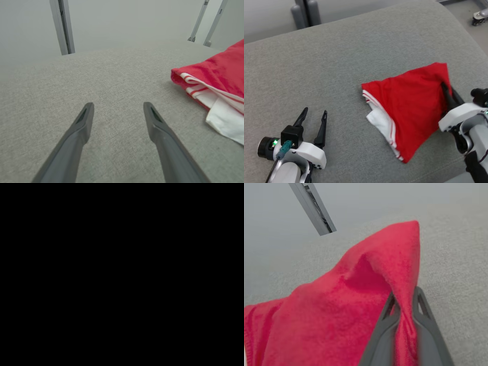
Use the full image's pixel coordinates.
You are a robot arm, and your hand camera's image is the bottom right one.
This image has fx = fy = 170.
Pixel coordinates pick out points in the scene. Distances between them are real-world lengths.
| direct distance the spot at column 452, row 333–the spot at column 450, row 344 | 0.011 meters |
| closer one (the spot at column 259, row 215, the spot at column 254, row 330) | the spot at column 254, row 330 |
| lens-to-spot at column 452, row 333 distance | 0.145 meters |
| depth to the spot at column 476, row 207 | 0.300 meters |
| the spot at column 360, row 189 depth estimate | 0.604 meters |
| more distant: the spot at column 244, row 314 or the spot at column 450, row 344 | the spot at column 244, row 314 |
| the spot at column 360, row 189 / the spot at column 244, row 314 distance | 0.535 meters |
